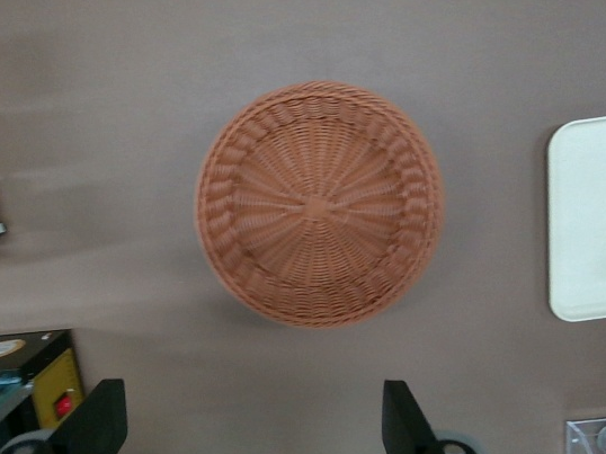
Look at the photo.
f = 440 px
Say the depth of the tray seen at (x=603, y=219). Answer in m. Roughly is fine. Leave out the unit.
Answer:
0.58
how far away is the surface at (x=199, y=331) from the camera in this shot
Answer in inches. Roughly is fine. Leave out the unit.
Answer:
24
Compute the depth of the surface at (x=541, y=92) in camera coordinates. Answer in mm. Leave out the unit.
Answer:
553
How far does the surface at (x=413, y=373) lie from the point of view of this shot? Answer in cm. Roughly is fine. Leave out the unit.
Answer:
62
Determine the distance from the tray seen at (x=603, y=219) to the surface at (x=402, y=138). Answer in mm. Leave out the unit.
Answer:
299
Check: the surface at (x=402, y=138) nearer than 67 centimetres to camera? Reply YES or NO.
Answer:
YES
